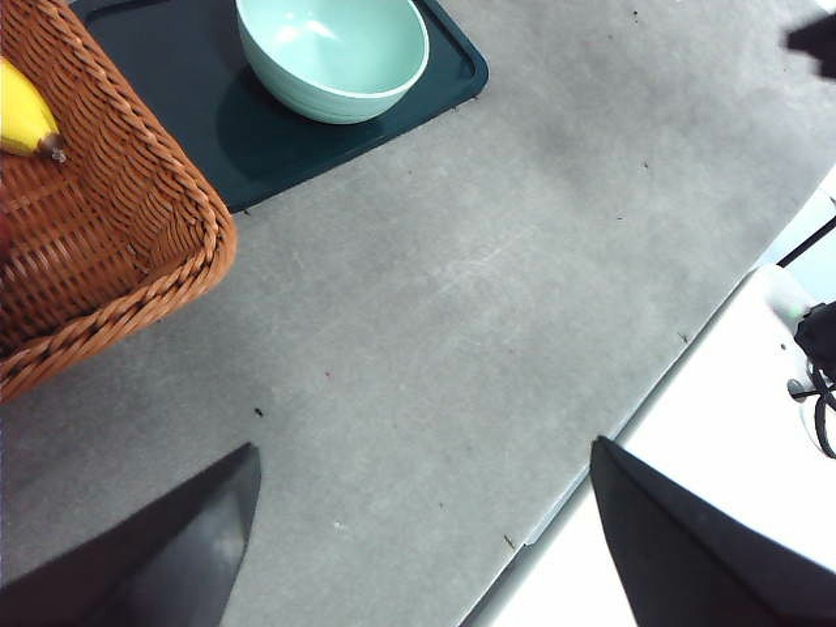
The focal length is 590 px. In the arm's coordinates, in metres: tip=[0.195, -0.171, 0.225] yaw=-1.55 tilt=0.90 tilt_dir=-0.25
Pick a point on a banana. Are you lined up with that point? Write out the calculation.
Banana: at (28, 120)
Where the gripper would land if lowered vertically: (297, 561)
Offset right in the image ≈ -0.154 m
Offset up in the image ≈ 0.181 m
Image right, in the arm's axes = (cos(yaw), sin(yaw)) = (cos(-1.55), sin(-1.55)) = (0.021, -1.000)
Image up, in the arm's axes = (-sin(yaw), cos(yaw)) = (1.000, 0.021)
Move = offset right · image right + offset up · image up = -0.154 · (0.021, -1.000) + 0.181 · (1.000, 0.021) = (0.178, 0.158) m
Goal = tip + move = (0.195, -0.171) + (0.178, 0.158) = (0.373, -0.013) m
Distance to move = √(0.178² + 0.158²) = 0.238 m
Lined up (within 0.02 m)? 0.238 ≥ 0.02, so no
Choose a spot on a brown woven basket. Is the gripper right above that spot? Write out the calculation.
Brown woven basket: at (123, 231)
Where the gripper would land if lowered vertically: (297, 561)
Offset right in the image ≈ -0.111 m
Offset up in the image ≈ 0.154 m
Image right, in the arm's axes = (cos(yaw), sin(yaw)) = (cos(-1.55), sin(-1.55)) = (0.021, -1.000)
Image up, in the arm's axes = (-sin(yaw), cos(yaw)) = (1.000, 0.021)
Move = offset right · image right + offset up · image up = -0.111 · (0.021, -1.000) + 0.154 · (1.000, 0.021) = (0.152, 0.114) m
Goal = tip + move = (0.195, -0.171) + (0.152, 0.114) = (0.347, -0.057) m
Distance to move = √(0.152² + 0.114²) = 0.190 m
Lined up (within 0.02 m)? 0.190 ≥ 0.02, so no
